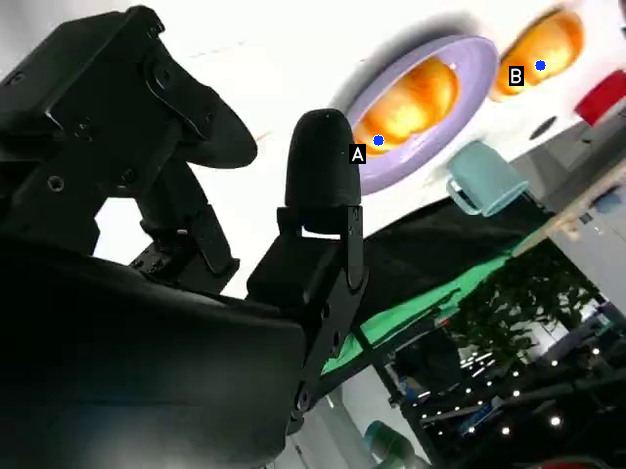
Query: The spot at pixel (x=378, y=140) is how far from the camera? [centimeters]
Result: 34.3
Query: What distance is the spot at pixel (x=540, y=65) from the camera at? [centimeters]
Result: 39.4
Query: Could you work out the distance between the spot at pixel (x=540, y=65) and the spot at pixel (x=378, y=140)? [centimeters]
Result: 20.7
